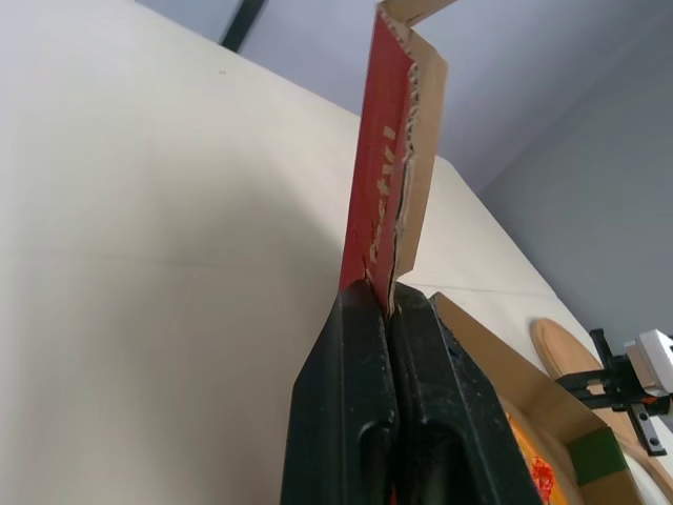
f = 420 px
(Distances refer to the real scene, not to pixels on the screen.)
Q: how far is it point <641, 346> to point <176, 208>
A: 409 millimeters.
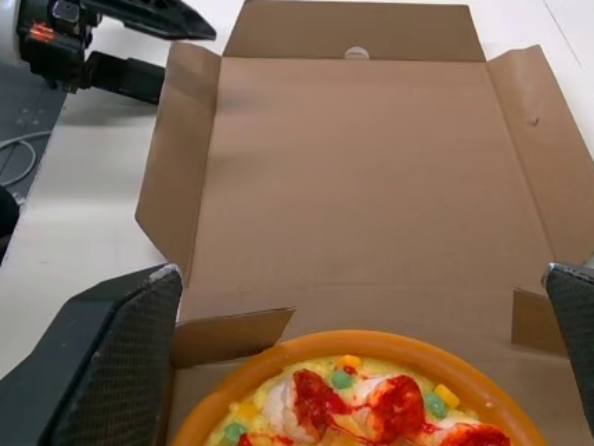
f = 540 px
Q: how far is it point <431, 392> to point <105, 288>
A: 196 millimeters.
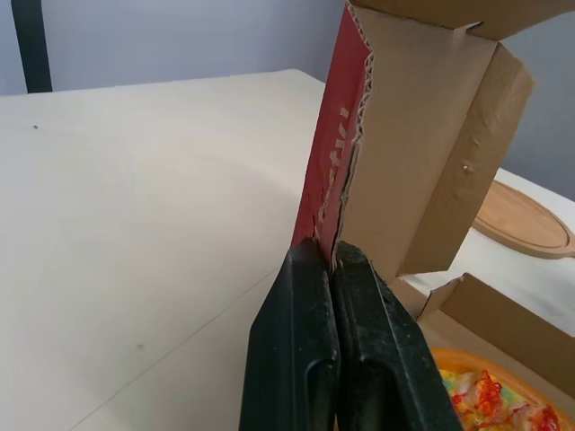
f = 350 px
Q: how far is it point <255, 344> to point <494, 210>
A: 564 millimeters.
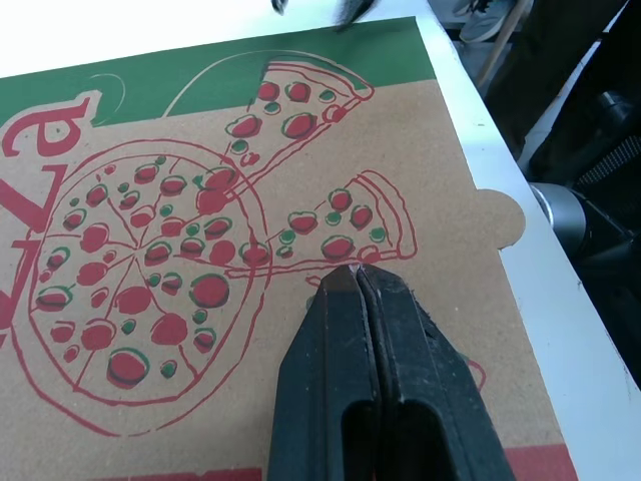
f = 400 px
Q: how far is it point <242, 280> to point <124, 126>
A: 88 millimeters.
